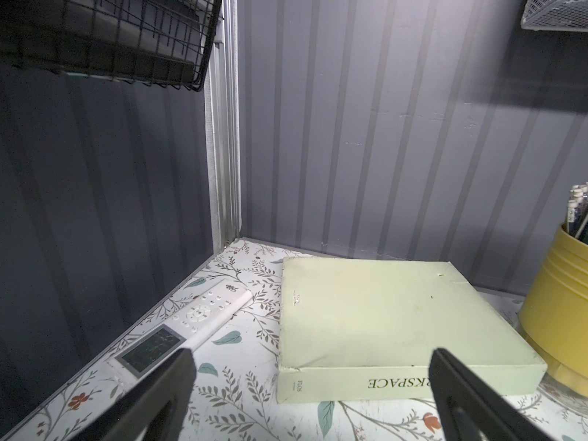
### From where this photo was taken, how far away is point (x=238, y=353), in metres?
About 0.280 metres.

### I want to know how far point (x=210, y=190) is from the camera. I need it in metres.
About 0.494 metres.

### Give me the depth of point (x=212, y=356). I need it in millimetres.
About 275 millimetres.

